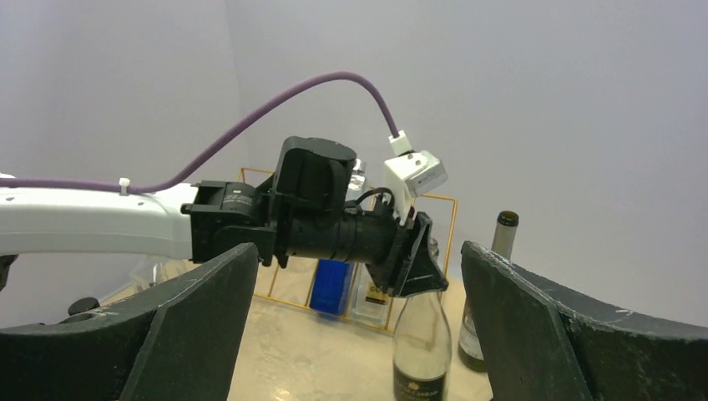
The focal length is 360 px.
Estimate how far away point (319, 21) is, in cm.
80.7
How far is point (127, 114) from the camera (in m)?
0.779
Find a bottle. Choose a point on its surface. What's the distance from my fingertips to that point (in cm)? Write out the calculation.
Where the fingertips would meet: at (356, 269), depth ≈ 14.8 cm
Bottle: at (421, 333), depth ≈ 47.2 cm
Ahead = object depth − fingertip depth = 47.2 − 14.8 = 32.4 cm
Right of the fingertips ≈ 8.0 cm
Down from the fingertips ≈ 14.1 cm
Straight-line distance = √(ahead² + right² + down²) = √(32.4² + 8.0² + 14.1²) = 36.2 cm
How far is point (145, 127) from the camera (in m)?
0.821
